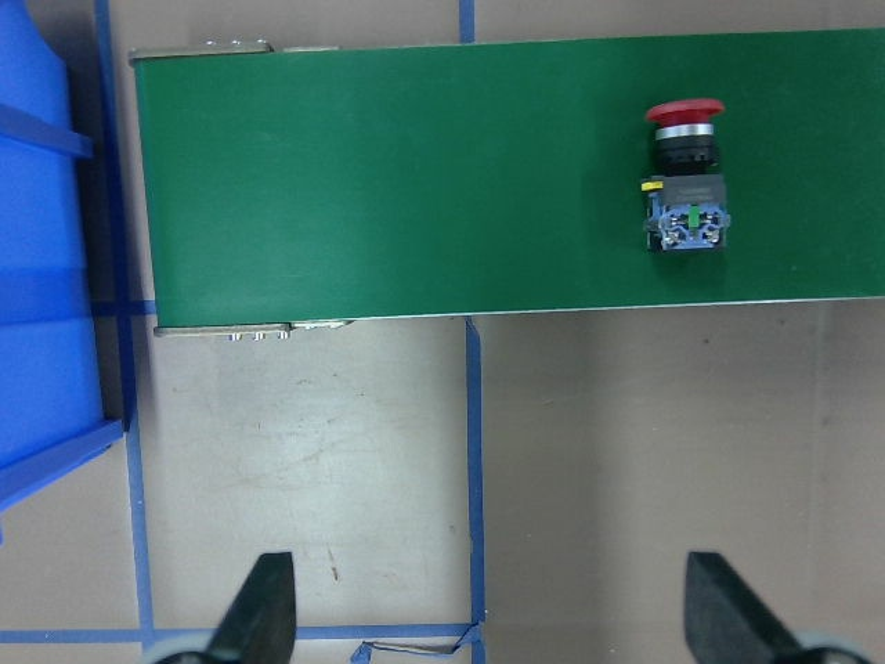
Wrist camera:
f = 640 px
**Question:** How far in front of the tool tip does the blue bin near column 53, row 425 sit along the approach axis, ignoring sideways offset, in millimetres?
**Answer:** 221 millimetres

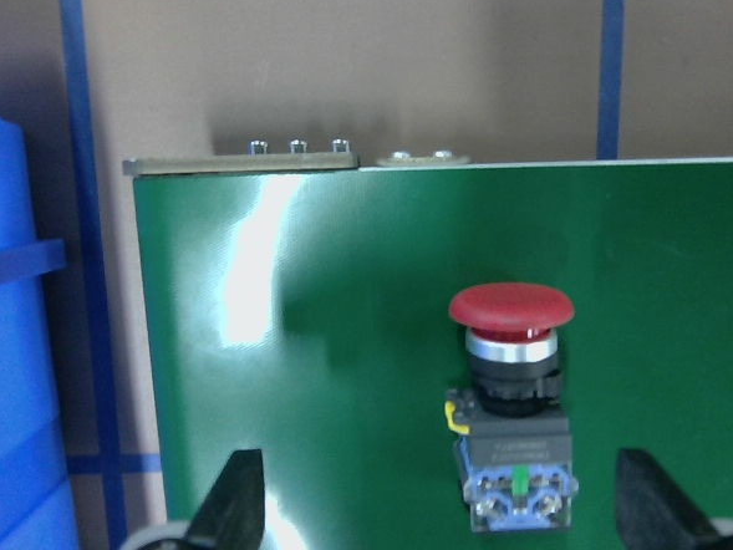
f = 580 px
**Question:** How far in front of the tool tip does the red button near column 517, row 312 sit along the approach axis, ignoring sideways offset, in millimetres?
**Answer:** 33 millimetres

